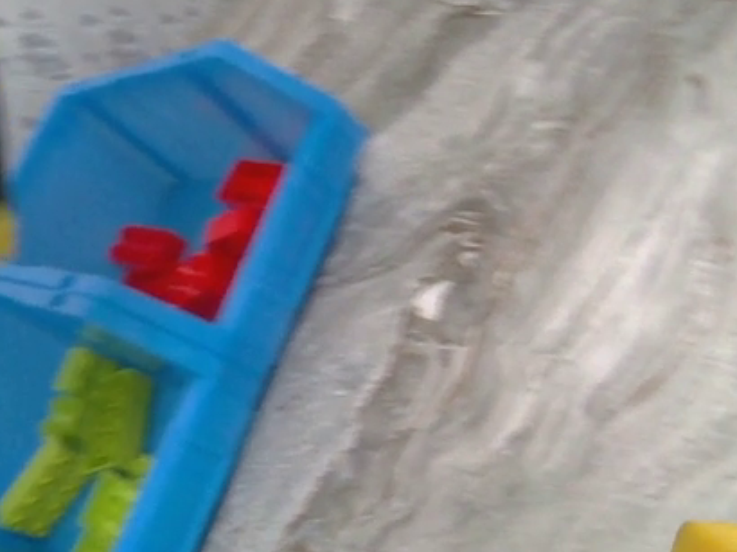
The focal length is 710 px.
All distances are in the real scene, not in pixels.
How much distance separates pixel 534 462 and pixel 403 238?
146 millimetres

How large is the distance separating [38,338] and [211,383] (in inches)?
8.70

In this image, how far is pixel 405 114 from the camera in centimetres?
43.3

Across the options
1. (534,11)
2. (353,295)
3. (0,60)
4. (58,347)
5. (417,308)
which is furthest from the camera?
(0,60)

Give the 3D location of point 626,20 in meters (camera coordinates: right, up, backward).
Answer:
(0.128, 0.127, -0.366)

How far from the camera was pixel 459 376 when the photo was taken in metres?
0.321

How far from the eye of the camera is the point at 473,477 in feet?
0.961

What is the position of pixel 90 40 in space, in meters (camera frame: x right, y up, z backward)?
(-0.262, 0.222, -0.647)

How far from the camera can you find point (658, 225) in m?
0.301

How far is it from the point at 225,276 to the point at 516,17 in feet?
0.735

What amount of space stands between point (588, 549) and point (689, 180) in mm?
154

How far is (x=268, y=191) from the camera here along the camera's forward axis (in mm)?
431

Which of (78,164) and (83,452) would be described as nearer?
(83,452)

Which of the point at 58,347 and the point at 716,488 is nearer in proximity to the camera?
the point at 716,488

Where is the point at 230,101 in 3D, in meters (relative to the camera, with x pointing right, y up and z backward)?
(-0.079, 0.100, -0.403)

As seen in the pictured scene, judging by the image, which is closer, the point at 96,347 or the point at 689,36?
the point at 689,36

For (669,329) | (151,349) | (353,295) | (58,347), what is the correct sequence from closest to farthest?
1. (669,329)
2. (151,349)
3. (353,295)
4. (58,347)

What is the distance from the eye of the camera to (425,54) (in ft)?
1.477

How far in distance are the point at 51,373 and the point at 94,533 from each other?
154mm

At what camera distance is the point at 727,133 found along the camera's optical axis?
0.304 m

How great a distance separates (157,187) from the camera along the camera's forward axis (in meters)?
0.550

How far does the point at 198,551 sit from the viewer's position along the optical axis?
1.174 ft

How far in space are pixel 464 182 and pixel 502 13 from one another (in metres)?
0.119
